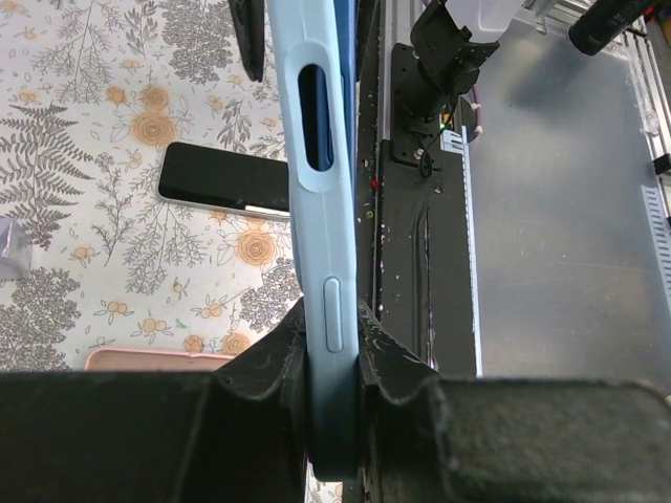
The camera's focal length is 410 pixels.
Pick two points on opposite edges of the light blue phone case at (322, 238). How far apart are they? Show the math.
Actual size: about 1.3 cm
Endpoints: (293, 241), (353, 235)
Size in pixels = sqrt((353 - 293)^2 + (241 - 235)^2) = 60 px
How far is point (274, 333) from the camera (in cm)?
10.6
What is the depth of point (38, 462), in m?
0.030
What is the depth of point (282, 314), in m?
0.421
